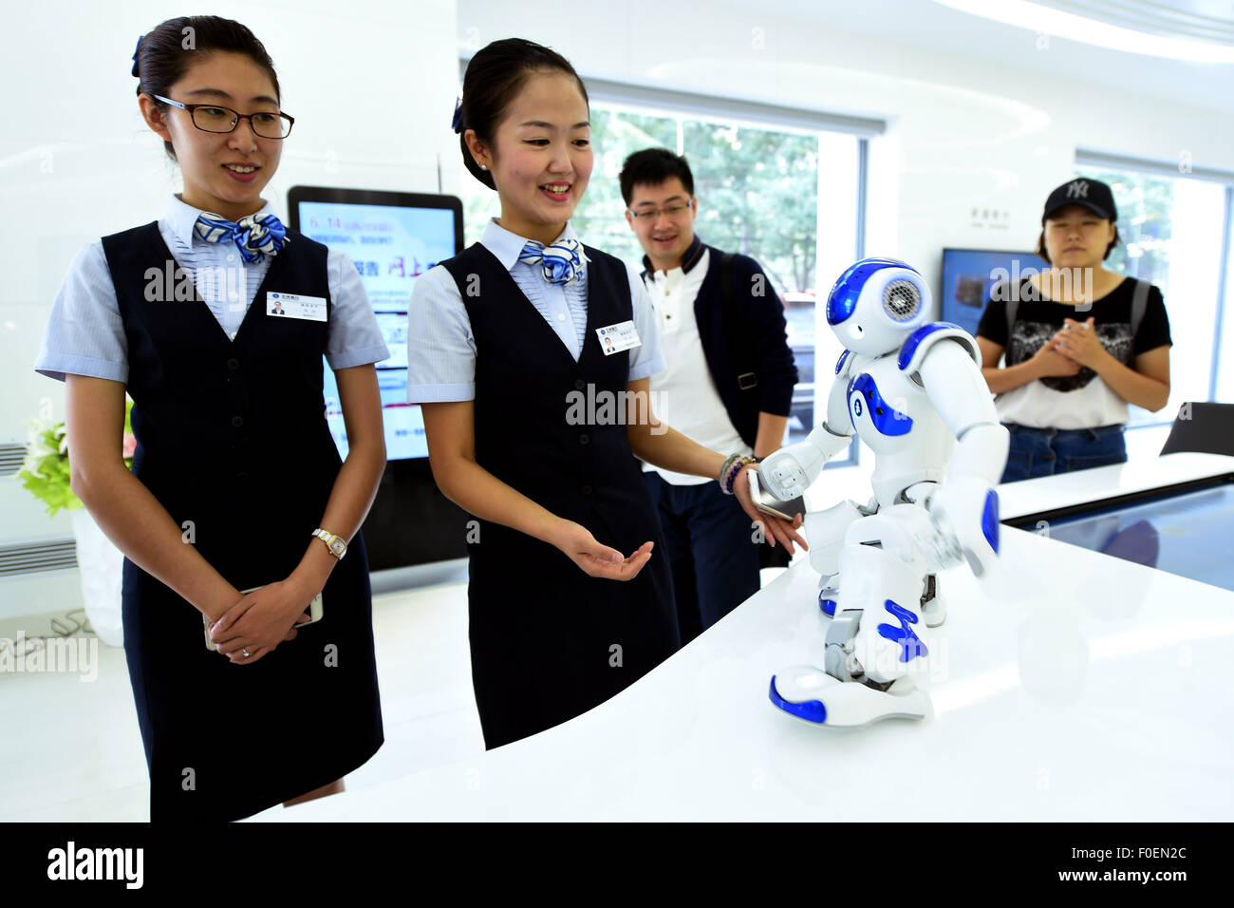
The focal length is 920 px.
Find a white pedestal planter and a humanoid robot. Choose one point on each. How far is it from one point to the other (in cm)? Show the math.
White pedestal planter: pixel (99, 577), depth ≈ 238.4 cm
Humanoid robot: pixel (909, 496), depth ≈ 104.7 cm
Difference across the image ≈ 170.6 cm
Depth difference = 238.4 − 104.7 = 133.7 cm
Distance = √(difference across the image² + depth difference²) = √(170.6² + 133.7²) = 216.7 cm
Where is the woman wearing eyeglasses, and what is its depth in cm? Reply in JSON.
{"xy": [221, 448], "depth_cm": 116.2}
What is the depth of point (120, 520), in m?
1.11
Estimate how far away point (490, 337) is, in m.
1.20
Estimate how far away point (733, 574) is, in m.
1.92
